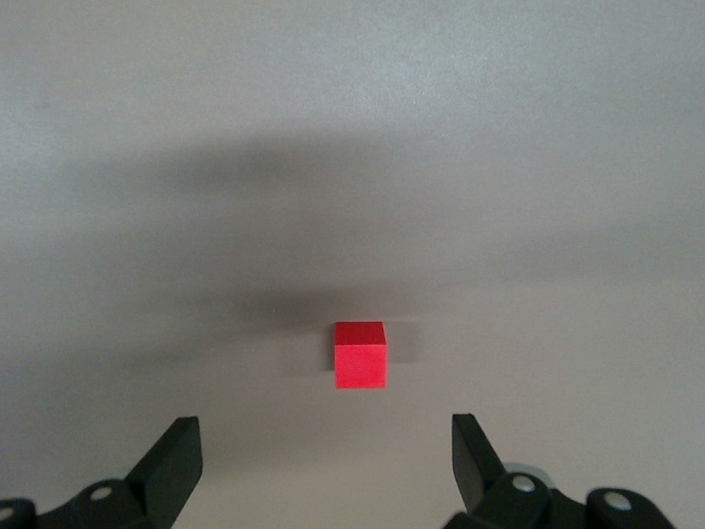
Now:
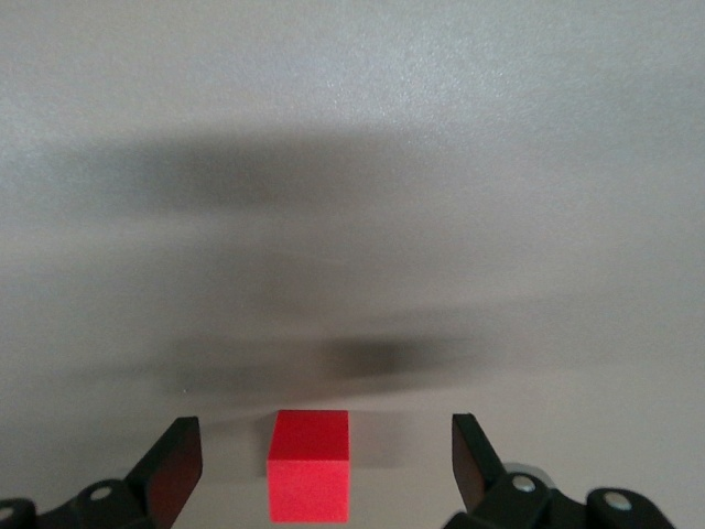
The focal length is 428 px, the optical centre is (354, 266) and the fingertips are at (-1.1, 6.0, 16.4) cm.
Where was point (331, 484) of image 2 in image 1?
[374, 363]
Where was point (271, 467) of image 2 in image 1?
[337, 350]
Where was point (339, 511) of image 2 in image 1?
[380, 380]
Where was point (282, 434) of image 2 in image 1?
[339, 335]
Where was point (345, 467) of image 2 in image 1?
[384, 351]
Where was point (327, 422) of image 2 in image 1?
[368, 327]
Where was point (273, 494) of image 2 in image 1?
[338, 370]
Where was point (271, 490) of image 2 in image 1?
[337, 367]
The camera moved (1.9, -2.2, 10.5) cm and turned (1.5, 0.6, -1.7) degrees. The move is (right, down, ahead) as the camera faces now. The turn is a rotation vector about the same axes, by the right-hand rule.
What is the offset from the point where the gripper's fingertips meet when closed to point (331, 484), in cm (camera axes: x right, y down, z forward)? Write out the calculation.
Same point in image 1: (374, 363)
Lens distortion: small
With the camera's turn undone = (374, 363) rotated by (-1.5, -0.6, 1.7) degrees = (367, 375)
Disparity in y = 375 − 484 = -109 px
Pixels from centre = 375 − 266 = 109 px
Depth = (focal length × move down − pixels from centre × move ahead) ÷ disparity = (428 × (-2.2) − 109 × 10.5) ÷ (-109) = (-941.6 − 1144.5) ÷ (-109) = -2086.1 ÷ (-109) = 19.1 cm
Right of the camera = (x − centre x) × depth ÷ focal length = (331 − 354) × 19.1 ÷ 428 = -1.0 cm
Down from the camera = (y − centre y) × depth ÷ focal length = (484 − 266) × 19.1 ÷ 428 = 9.7 cm
Offset = (right, down, depth) − fingertips = (-1.0, 9.7, 19.1) − (-1.1, 6.0, 16.4) = (0.1, 3.7, 2.7) cm
If I closed now, would that point be between the fingertips? no
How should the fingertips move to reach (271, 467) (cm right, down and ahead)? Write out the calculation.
Same point in image 1: (337, 350)
Lens distortion: small
With the camera's turn undone = (337, 350) rotated by (-1.5, -0.6, 1.7) degrees = (330, 361)
Disparity in y = 361 − 467 = -106 px
Pixels from centre = 361 − 266 = 95 px
Depth = (focal length × move down − pixels from centre × move ahead) ÷ disparity = (428 × (-2.2) − 95 × 10.5) ÷ (-106) = (-941.6 − 997.5) ÷ (-106) = -1939.1 ÷ (-106) = 18.3 cm
Right of the camera = (x − centre x) × depth ÷ focal length = (271 − 354) × 18.3 ÷ 428 = -3.5 cm
Down from the camera = (y − centre y) × depth ÷ focal length = (467 − 266) × 18.3 ÷ 428 = 8.6 cm
Offset = (right, down, depth) − fingertips = (-3.5, 8.6, 18.3) − (-1.1, 6.0, 16.4) = (-2.4, 2.6, 1.9) cm
If I closed now, would that point be between the fingertips? no
